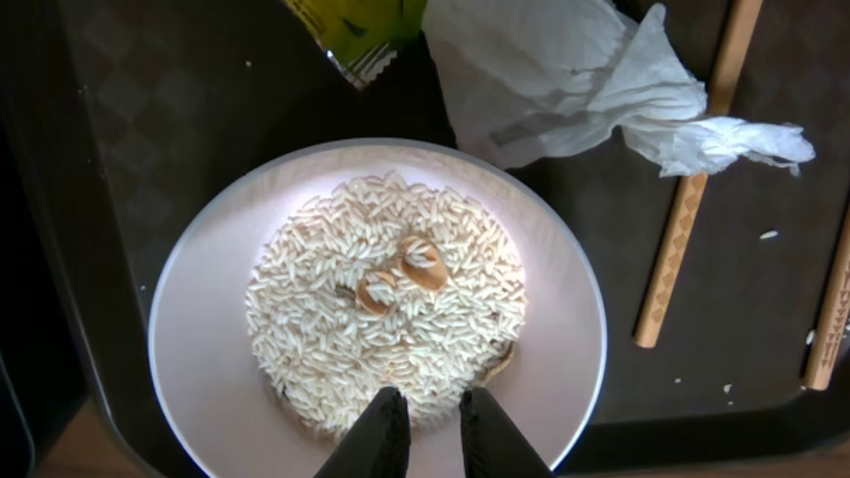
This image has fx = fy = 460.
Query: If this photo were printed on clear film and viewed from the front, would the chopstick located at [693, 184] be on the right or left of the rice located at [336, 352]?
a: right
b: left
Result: a
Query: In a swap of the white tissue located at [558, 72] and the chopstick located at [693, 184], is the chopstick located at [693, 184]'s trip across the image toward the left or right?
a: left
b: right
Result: a
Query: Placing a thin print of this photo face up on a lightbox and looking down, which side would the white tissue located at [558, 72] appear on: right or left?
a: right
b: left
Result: a
